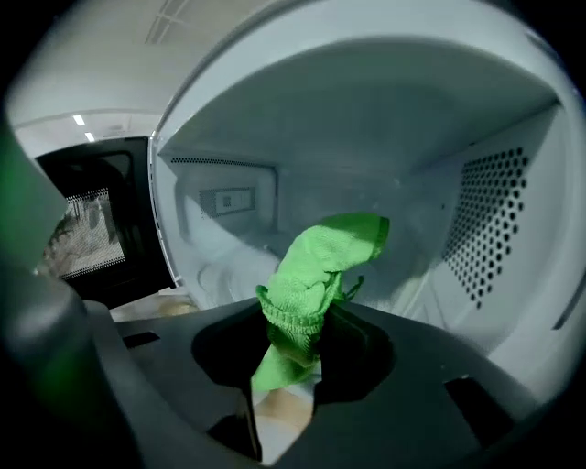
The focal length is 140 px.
The distance from the camera to the spot at (291, 299) is 0.09 metres.
